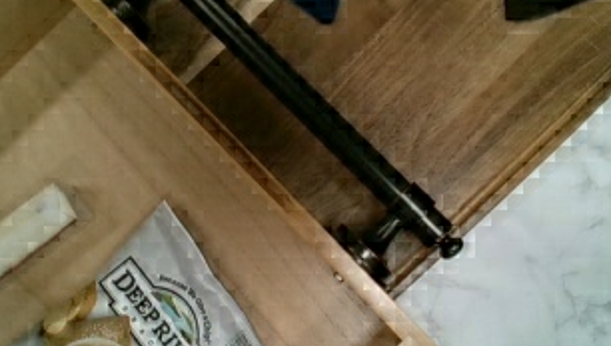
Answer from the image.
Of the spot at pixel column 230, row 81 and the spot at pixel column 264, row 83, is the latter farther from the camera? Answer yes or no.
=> no
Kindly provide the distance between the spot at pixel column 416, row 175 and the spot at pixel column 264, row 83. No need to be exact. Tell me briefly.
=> Roughly 13 cm.
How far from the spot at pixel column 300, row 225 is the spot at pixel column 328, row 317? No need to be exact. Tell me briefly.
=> It comes to 10 cm.
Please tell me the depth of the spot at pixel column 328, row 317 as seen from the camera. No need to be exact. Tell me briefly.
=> Approximately 43 cm.
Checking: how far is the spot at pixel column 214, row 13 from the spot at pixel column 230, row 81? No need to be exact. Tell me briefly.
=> They're about 8 cm apart.
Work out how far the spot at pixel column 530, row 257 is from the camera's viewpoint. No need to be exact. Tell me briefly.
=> Close to 45 cm.
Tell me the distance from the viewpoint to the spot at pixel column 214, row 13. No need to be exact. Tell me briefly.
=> 39 cm or so.
